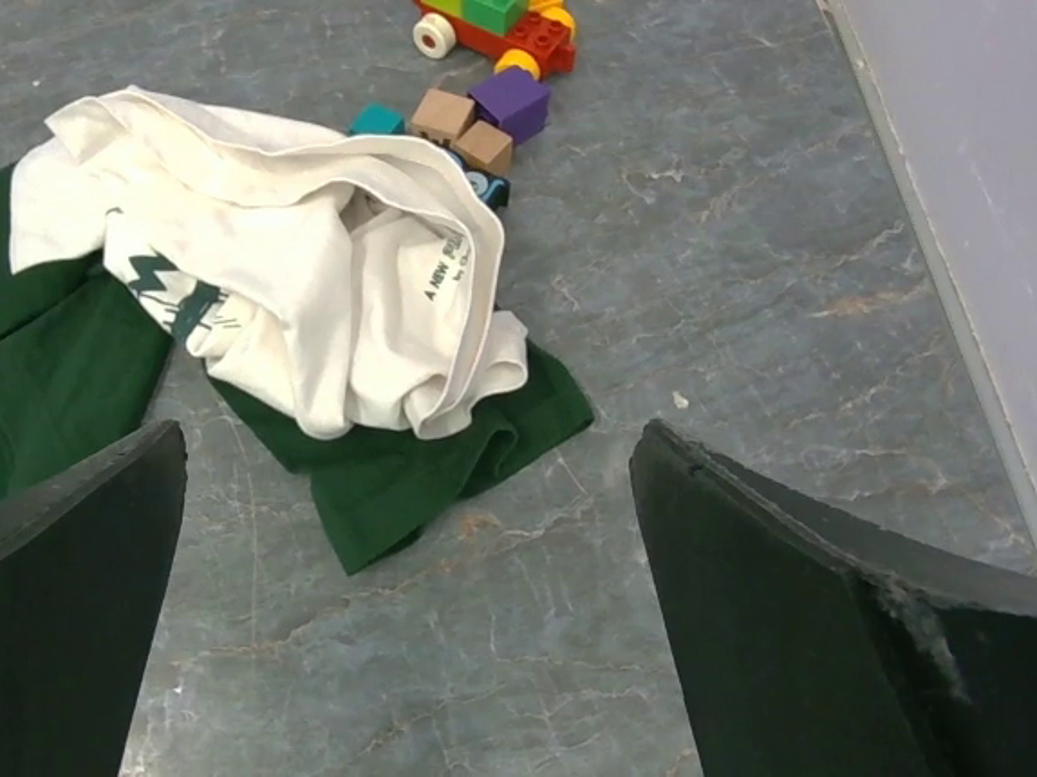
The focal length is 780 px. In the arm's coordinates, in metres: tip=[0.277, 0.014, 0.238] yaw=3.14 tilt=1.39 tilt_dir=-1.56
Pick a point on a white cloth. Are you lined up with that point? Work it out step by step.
White cloth: at (336, 234)
Where the gripper would land if lowered straight down: (435, 630)
Error right in the image: about -0.043 m
Error up in the image: about 0.167 m
Image right, in the arm's axes = (cos(yaw), sin(yaw)) = (cos(3.14), sin(3.14)) = (-1.000, 0.002)
Image up, in the arm's axes = (-sin(yaw), cos(yaw)) = (-0.002, -1.000)
Move = error right * image right + error up * image up = -0.043 * (-1.000, 0.002) + 0.167 * (-0.002, -1.000) = (0.043, -0.167) m
Goal = tip + move = (0.277, 0.014) + (0.043, -0.167) = (0.320, -0.153) m
Length of the move = sqrt(0.043^2 + (-0.167)^2) = 0.172 m
Lined up (within 0.02 m)? 0.172 >= 0.02, so no
